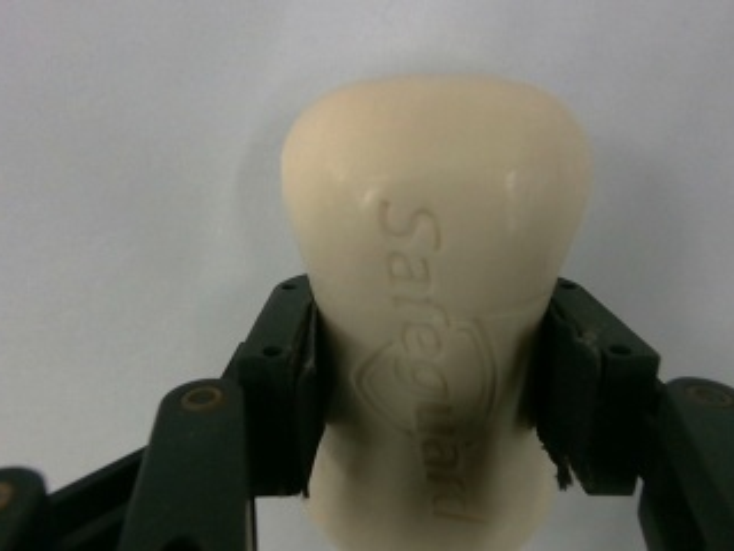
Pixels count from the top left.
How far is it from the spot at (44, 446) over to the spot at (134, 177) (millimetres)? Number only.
79
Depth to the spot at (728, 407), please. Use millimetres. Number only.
64
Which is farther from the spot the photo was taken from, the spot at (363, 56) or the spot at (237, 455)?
spot at (363, 56)
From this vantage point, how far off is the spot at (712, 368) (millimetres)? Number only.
117
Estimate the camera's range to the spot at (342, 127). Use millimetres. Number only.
78
